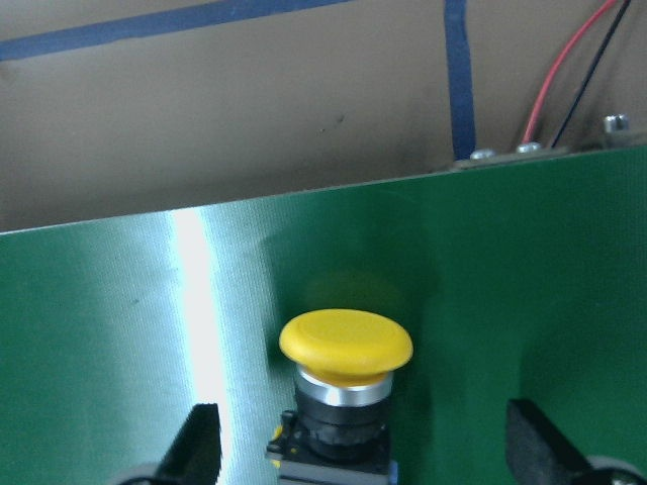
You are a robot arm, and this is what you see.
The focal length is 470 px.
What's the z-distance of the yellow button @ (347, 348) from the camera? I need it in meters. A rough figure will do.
~0.14 m
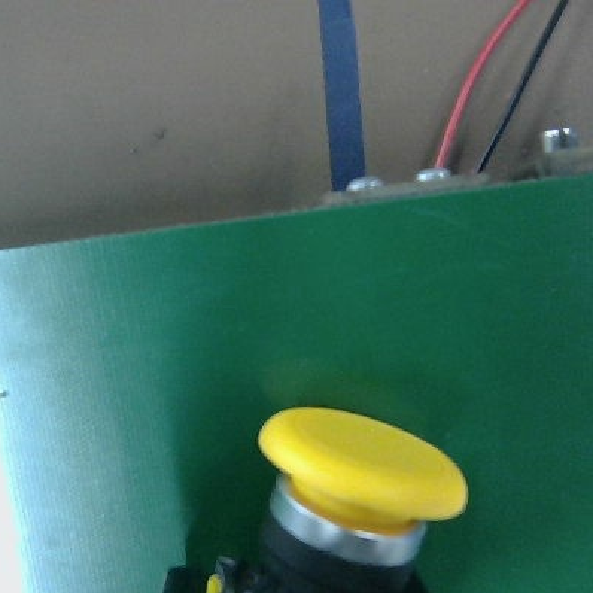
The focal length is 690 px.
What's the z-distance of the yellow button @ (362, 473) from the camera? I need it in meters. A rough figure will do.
~0.13 m
